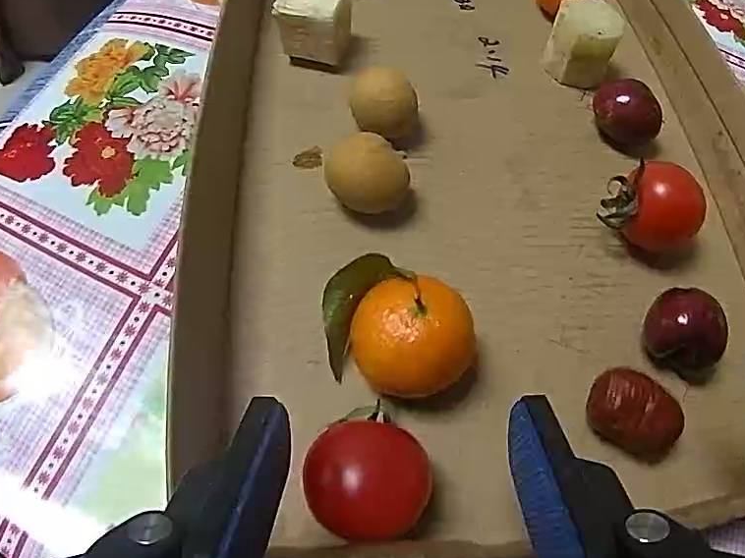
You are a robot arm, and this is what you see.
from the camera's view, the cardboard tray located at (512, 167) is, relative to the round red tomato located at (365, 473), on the right.
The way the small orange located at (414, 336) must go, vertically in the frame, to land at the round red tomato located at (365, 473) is down.
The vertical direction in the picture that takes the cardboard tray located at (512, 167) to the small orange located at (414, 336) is down.
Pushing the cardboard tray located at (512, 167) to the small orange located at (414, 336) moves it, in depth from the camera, closer
